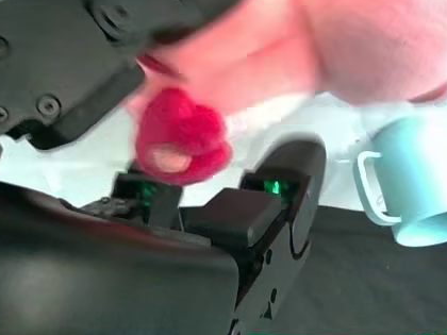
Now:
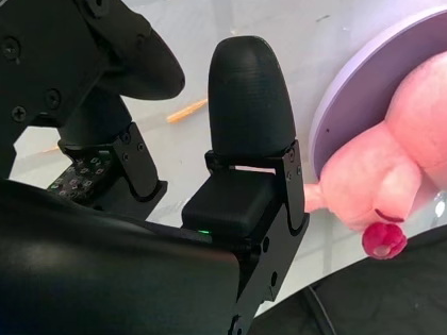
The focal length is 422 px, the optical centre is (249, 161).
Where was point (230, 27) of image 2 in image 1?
out of view
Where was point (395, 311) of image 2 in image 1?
hidden
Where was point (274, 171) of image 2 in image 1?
moved
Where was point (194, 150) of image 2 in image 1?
out of view
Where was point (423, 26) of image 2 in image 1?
out of view
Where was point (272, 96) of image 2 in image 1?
moved
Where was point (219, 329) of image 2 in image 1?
on the gripper
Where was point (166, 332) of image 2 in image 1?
on the gripper
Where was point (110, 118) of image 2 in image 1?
moved
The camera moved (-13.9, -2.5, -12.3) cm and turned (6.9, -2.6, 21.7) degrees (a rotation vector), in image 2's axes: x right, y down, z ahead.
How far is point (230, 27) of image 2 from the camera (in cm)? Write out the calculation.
Match in image 1: out of view, so can't triangulate
Depth ≈ 25.9 cm
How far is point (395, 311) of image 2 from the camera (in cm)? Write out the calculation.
Match in image 1: hidden, so can't triangulate
Depth ≈ 82.6 cm
